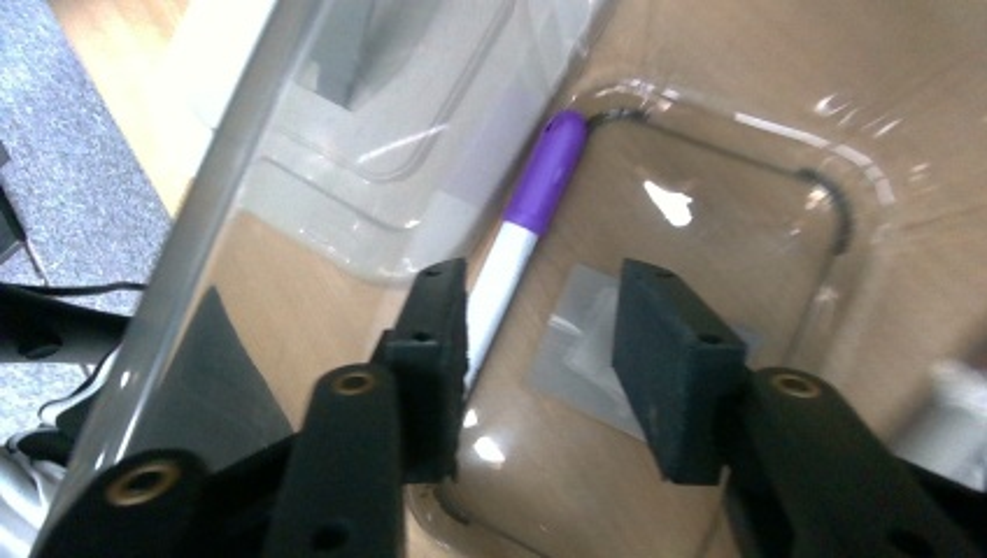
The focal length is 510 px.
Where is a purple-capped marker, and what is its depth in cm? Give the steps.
Position in the image: (557, 152)
Edge pixels: (493, 239), (529, 256)
Apparent span = √((529 - 493)² + (256 - 239)²) = 40 px
True span ≈ 1.5 cm
Distance from the camera = focal length × true span / apparent span = 510 × 1.5 / 40 = 19.1 cm
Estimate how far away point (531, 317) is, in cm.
19.6
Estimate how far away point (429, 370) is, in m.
0.075
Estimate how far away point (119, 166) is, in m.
1.006
